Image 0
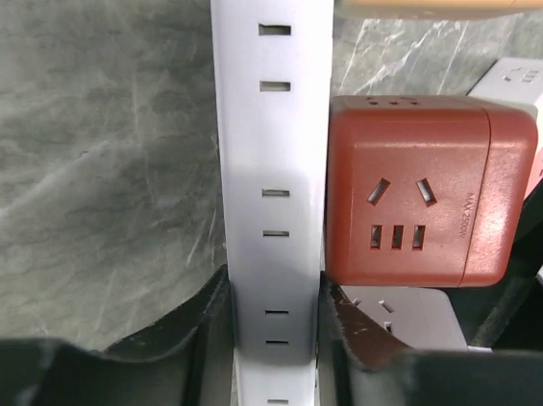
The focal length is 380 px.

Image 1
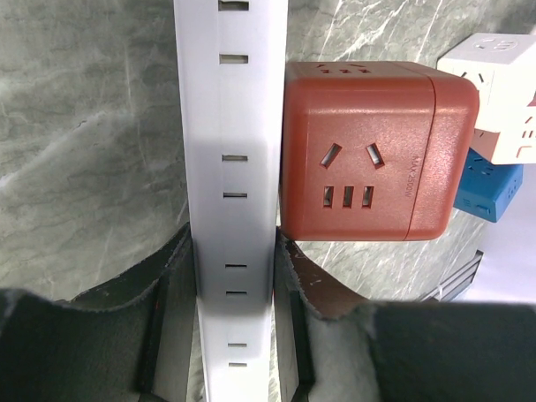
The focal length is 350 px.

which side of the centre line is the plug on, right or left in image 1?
right

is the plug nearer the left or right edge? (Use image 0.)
right

